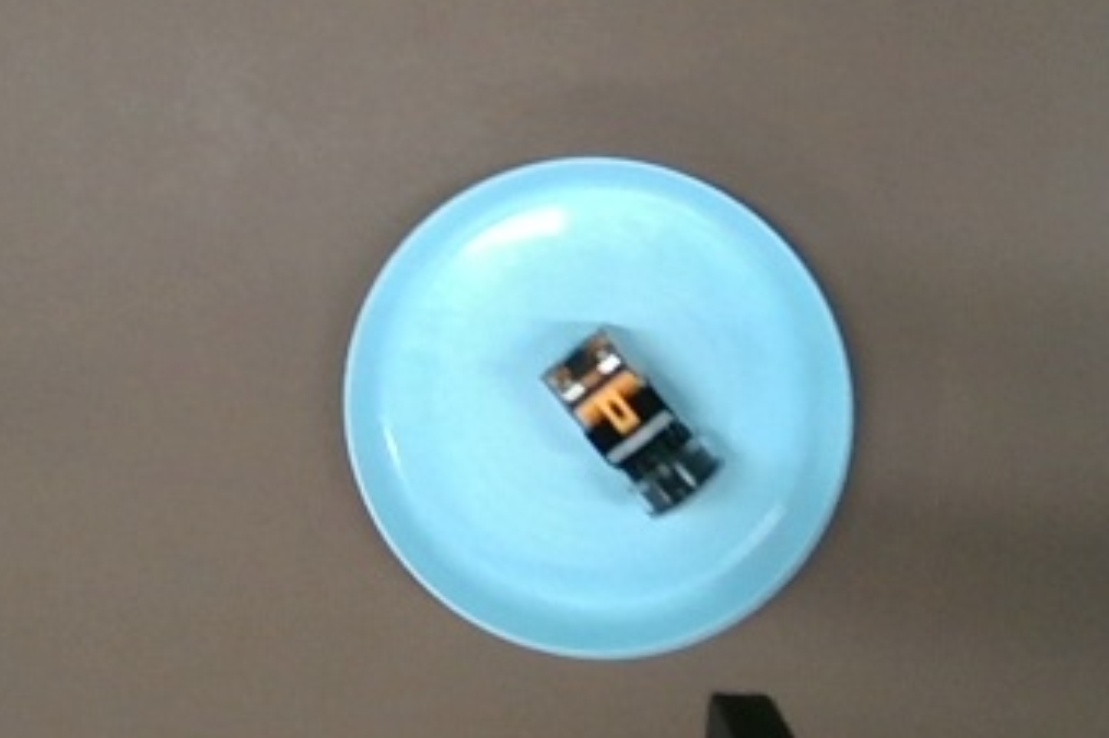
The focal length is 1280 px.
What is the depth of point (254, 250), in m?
0.513
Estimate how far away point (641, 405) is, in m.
0.451
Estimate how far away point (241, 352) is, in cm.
51.7
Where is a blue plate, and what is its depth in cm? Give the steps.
Pixel: (490, 496)
Edge pixels: (346, 408), (851, 408)
Size in the image = 851 - 346 = 505 px
Physical size ≈ 18.6 cm
Depth = focal length * physical size / size in the image = 1280 * 18.6 / 505 = 47.1 cm
